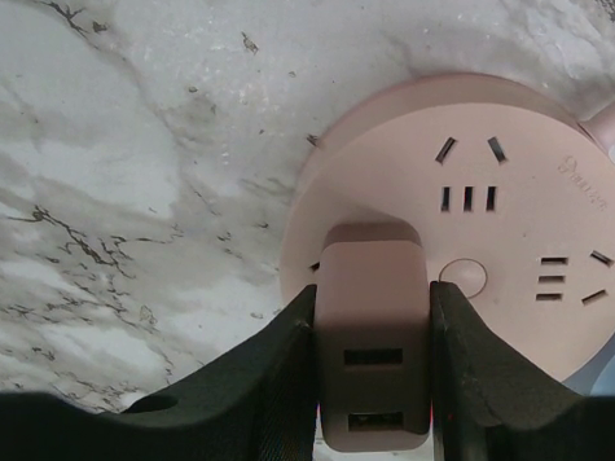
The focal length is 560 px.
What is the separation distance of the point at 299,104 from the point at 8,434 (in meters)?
0.144

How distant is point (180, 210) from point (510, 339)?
0.374 feet

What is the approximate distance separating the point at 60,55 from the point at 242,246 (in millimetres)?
77

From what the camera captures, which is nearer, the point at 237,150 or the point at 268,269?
the point at 237,150

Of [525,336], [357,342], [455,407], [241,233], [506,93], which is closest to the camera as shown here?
[455,407]

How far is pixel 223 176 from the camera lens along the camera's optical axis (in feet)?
0.607

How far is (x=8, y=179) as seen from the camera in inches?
7.58

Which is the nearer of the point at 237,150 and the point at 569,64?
the point at 569,64

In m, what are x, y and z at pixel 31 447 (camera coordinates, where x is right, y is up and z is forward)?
(-0.016, -0.013, 0.036)

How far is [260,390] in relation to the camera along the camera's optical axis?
8.1cm

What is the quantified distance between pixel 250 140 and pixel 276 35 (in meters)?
0.033

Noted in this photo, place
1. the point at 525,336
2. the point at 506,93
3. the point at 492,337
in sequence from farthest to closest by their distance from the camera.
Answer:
the point at 525,336, the point at 506,93, the point at 492,337

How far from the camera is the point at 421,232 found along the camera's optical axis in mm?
154

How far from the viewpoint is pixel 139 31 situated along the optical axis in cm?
16.6

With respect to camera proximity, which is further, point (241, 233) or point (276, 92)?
point (241, 233)

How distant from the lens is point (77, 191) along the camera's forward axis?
0.631 ft

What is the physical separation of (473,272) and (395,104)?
53mm

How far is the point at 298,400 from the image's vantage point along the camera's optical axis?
102 millimetres

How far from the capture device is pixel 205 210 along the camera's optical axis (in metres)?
0.191

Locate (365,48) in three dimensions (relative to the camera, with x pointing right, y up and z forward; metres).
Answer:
(0.017, 0.052, 0.161)

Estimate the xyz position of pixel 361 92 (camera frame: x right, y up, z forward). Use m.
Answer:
(0.017, 0.041, 0.167)

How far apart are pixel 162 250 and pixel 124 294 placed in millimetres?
24

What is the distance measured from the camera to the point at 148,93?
0.572 feet
